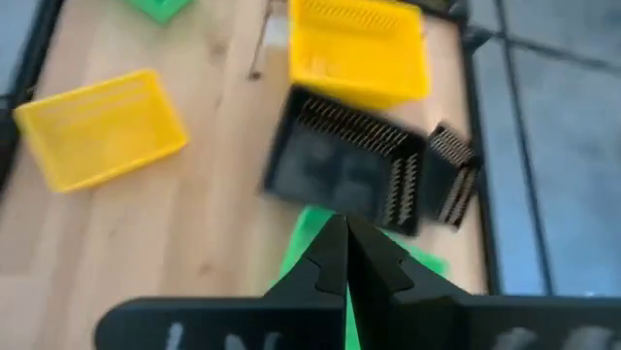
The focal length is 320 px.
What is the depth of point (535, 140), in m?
1.906
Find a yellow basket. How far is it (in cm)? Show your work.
Location: (100, 129)
Opposite edges: (85, 87), (119, 173)
Size in the image = √((119 − 85)² + (173 − 87)²) = 92 px
Physical size ≈ 11.8 cm
Depth = focal length × physical size ÷ size in the image = 320 × 11.8 ÷ 92 = 41.0 cm
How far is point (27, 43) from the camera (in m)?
0.428
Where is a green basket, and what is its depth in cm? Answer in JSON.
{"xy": [313, 218], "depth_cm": 29.1}
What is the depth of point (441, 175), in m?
0.585
